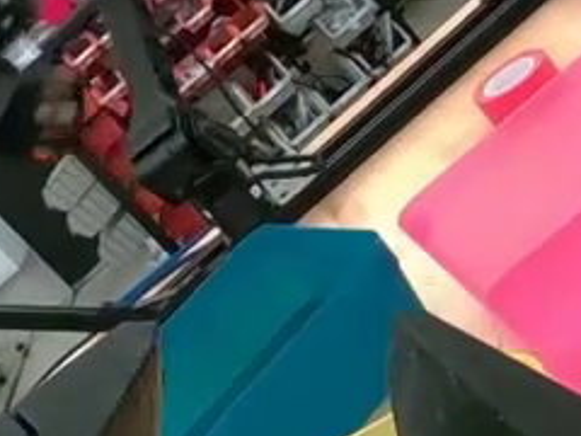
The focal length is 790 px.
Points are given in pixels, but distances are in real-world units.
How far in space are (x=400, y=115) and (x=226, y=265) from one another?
0.842 ft

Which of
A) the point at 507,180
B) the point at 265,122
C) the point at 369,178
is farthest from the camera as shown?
the point at 265,122

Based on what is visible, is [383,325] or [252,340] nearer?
[383,325]

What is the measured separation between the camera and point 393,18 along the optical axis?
2512mm

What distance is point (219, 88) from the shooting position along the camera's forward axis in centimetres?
243.0

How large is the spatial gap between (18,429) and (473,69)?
731mm

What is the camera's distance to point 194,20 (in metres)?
2.419

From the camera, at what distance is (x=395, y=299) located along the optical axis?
1.502 feet

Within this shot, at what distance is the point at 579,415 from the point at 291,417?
0.360 meters

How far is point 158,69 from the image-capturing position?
751mm

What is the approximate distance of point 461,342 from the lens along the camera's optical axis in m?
0.095

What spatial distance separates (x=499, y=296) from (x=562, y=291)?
40 mm

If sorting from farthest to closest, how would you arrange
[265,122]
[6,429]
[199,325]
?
[265,122] > [199,325] > [6,429]

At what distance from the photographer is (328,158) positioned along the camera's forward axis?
30.53 inches

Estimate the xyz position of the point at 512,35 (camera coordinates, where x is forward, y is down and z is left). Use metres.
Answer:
(0.752, -0.169, -0.202)

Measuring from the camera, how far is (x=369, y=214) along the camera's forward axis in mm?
661

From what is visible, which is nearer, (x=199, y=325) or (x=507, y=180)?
(x=507, y=180)

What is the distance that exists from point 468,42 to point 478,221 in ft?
1.159

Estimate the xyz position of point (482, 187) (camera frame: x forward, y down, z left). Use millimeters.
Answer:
(442, -17, -103)

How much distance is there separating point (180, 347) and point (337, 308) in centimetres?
18.0

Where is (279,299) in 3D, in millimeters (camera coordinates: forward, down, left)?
(616, 63, 10)

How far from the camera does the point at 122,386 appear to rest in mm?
78
